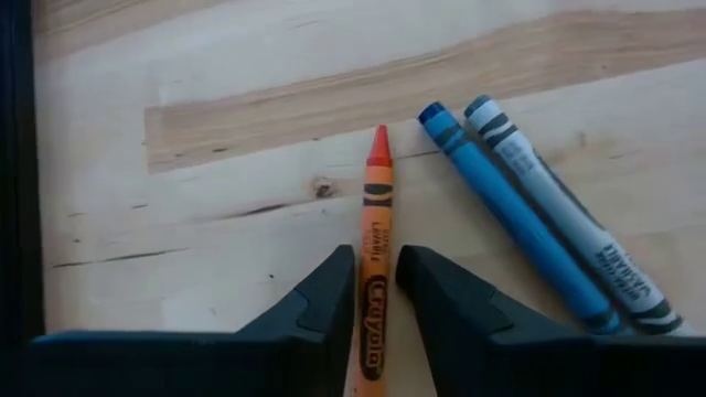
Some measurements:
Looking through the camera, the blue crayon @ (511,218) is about 8.2 cm away.
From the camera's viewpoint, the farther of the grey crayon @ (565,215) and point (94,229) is point (94,229).
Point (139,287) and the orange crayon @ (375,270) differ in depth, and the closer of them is the orange crayon @ (375,270).
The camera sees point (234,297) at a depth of 10.4 cm.
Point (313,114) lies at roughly 10.0 cm from the camera.
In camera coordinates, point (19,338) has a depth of 11.1 cm.
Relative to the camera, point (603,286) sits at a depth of 8.1 cm.
